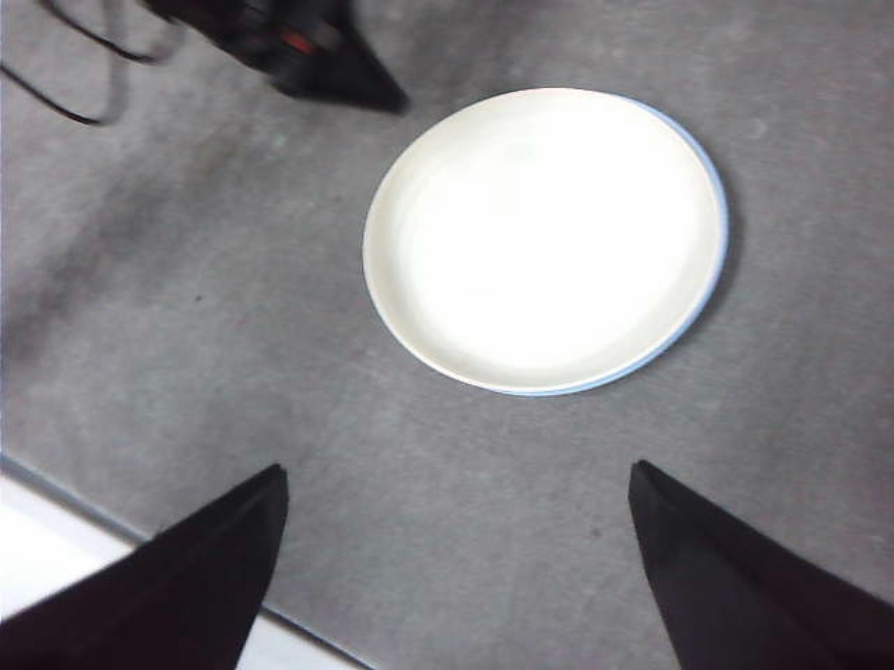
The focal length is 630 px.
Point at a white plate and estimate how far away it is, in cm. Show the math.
Position in the image: (545, 237)
Endpoints: (363, 242), (725, 242)
Span in pixels = 725 − 363 = 362 px
Physical span ≈ 21.7 cm
Distance from the camera = focal length × physical span / span in pixels = 630 × 21.7 / 362 = 37.8 cm
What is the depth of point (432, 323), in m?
0.387
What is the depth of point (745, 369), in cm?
33.7
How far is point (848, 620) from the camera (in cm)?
7.1
